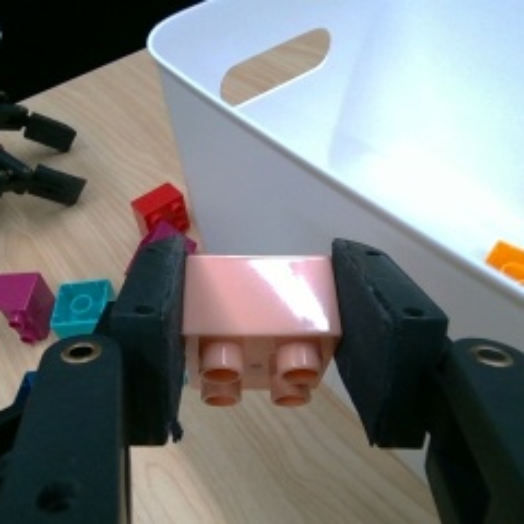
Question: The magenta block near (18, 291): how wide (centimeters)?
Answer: ~3.2 cm.

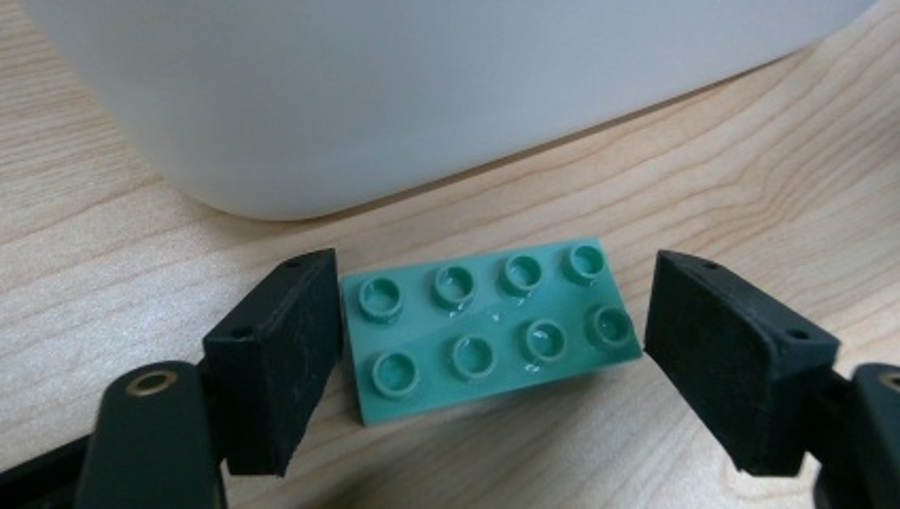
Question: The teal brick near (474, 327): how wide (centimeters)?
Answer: ~3.0 cm.

